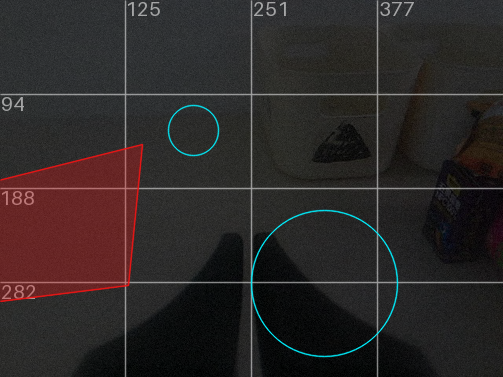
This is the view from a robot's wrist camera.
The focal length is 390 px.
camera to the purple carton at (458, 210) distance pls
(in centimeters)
About 33.7 cm

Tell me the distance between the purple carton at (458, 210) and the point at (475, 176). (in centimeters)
About 3.3 cm

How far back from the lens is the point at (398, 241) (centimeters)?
About 40.4 cm

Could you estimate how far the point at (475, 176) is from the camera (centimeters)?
About 33.1 cm

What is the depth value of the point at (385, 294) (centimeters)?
About 34.7 cm

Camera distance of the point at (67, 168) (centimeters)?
About 53.6 cm

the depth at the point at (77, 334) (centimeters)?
About 31.6 cm

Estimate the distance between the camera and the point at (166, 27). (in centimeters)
About 61.1 cm

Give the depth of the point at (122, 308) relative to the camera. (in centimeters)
About 33.6 cm

